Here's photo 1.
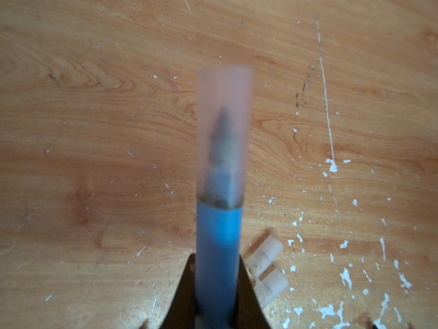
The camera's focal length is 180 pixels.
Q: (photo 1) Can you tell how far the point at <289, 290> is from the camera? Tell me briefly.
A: Roughly 18.2 cm.
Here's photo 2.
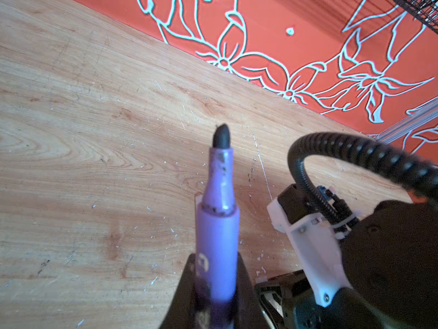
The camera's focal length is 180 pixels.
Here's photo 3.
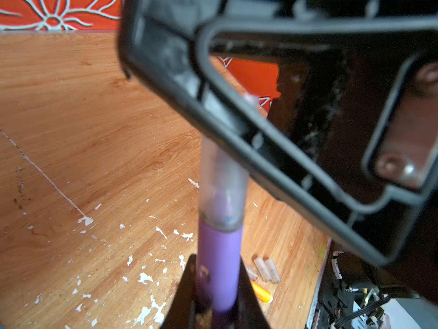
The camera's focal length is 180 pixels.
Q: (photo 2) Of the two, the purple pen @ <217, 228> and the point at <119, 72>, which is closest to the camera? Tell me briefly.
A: The nearer one is the purple pen @ <217, 228>.
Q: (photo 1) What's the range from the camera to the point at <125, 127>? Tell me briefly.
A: Roughly 15.6 cm.
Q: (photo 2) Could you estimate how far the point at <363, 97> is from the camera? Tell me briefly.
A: Close to 61.8 cm.
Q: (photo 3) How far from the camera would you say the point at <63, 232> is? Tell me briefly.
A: It's 22.9 cm away.
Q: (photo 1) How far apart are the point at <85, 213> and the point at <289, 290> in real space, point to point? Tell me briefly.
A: About 19.1 cm, straight-line.
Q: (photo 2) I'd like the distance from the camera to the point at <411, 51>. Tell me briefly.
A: Roughly 50.8 cm from the viewpoint.
